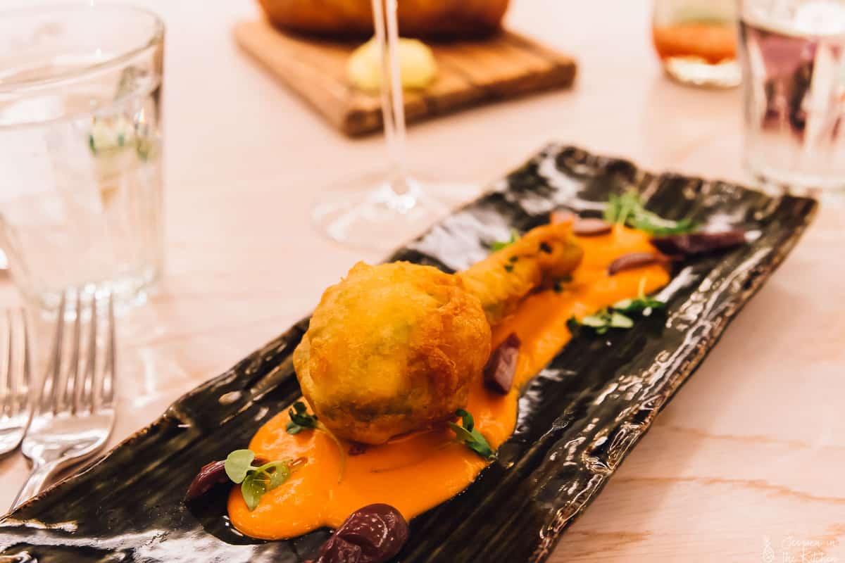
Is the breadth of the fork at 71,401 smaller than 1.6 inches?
yes
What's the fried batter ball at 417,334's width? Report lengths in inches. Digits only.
2.1
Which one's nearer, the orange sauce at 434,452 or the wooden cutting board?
orange sauce
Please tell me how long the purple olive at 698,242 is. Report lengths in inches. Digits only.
1.4
